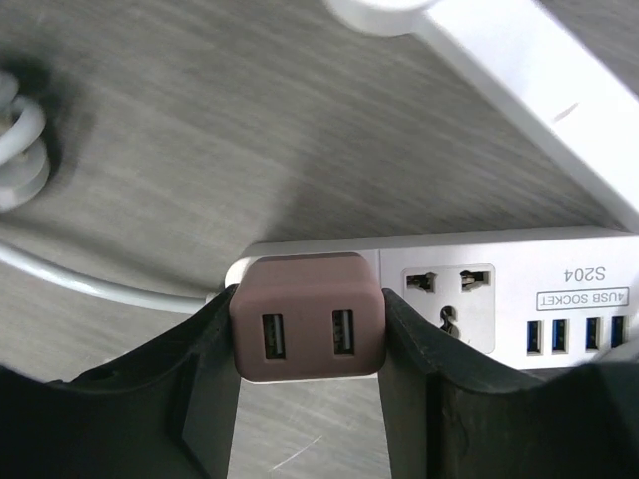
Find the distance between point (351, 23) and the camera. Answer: 172 millimeters
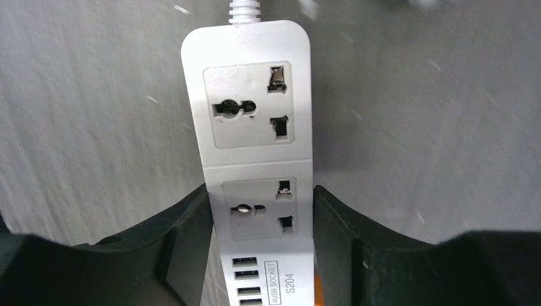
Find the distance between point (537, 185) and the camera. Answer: 202 millimeters
